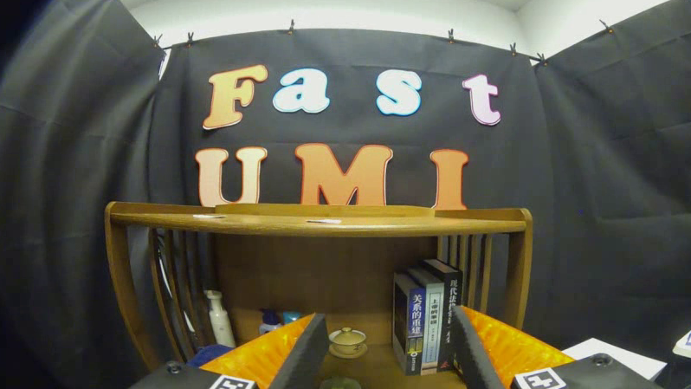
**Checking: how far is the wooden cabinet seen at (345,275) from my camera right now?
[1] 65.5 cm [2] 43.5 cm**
[1]

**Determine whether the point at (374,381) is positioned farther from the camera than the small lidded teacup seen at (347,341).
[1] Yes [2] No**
[2]

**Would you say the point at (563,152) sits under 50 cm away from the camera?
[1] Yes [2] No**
[2]

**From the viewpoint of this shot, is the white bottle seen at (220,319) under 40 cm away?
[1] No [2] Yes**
[1]

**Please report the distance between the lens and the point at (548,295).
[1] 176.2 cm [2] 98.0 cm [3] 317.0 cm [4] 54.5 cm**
[2]

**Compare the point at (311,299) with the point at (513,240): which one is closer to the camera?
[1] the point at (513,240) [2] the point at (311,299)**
[1]

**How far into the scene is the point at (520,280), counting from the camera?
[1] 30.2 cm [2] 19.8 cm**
[1]

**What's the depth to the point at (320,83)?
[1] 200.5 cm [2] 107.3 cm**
[2]

